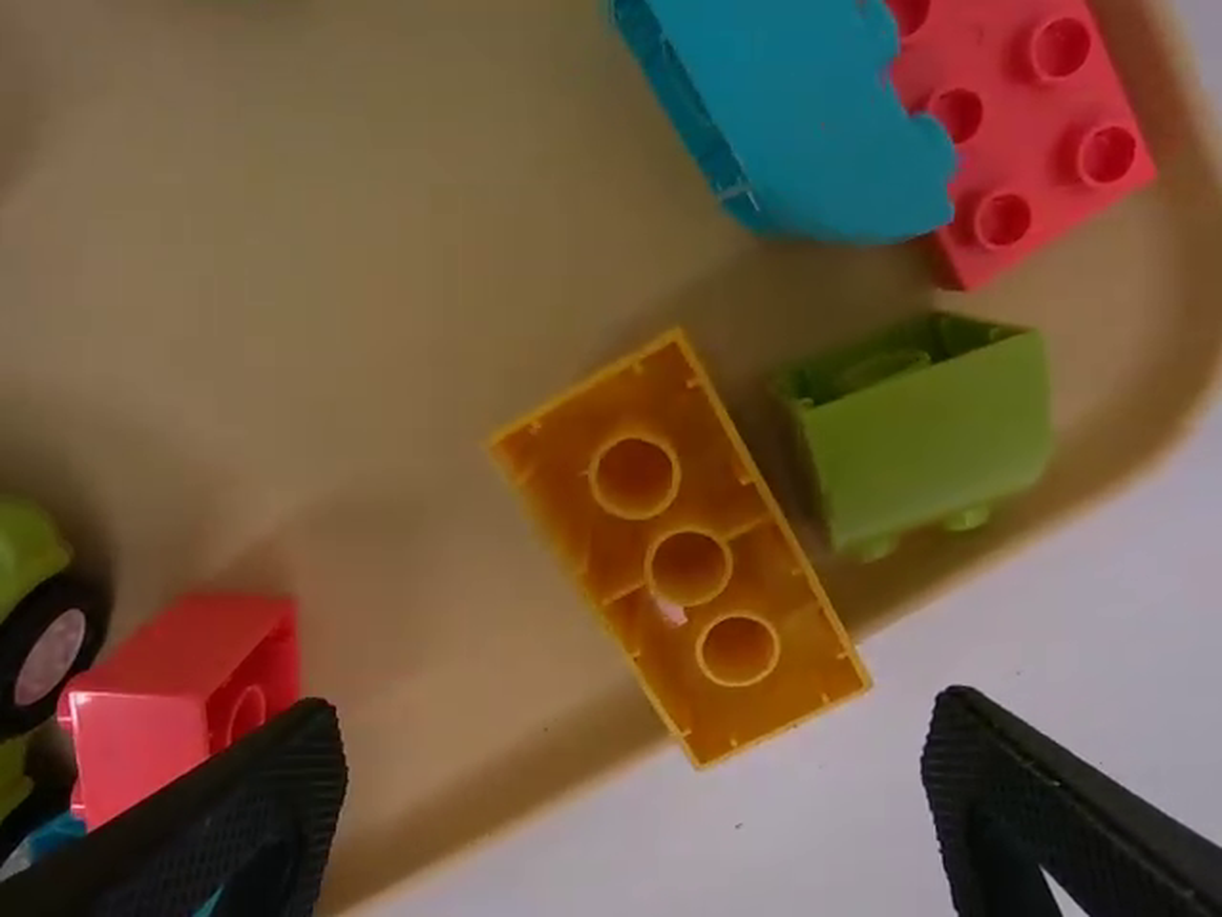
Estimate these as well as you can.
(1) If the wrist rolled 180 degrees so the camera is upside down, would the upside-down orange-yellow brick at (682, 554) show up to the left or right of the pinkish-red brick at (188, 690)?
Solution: left
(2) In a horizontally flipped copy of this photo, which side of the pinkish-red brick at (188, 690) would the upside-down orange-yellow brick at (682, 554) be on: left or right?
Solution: left
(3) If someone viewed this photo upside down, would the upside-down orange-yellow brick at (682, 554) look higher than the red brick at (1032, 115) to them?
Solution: yes
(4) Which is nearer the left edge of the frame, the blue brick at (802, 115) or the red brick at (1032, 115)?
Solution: the blue brick
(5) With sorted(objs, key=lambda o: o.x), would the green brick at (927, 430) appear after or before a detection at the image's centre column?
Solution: after
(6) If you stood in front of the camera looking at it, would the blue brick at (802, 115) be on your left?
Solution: yes
